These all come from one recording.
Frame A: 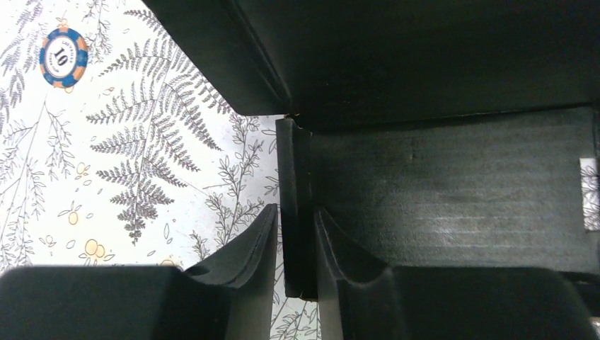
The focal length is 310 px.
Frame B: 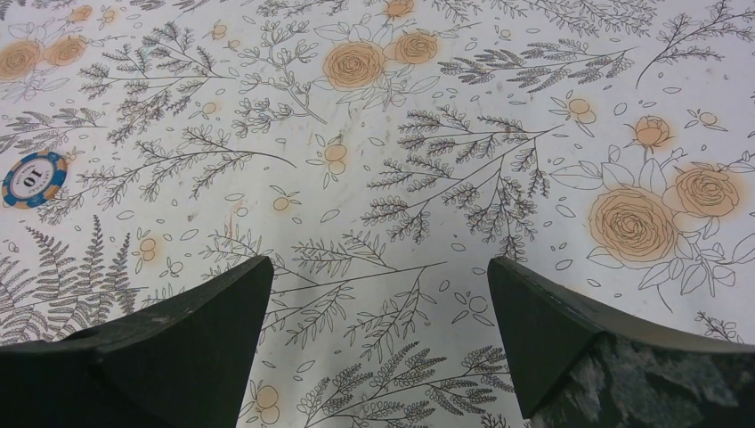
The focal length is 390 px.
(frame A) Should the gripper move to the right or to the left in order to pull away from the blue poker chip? Right.
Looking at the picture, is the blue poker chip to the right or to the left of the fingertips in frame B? Left.
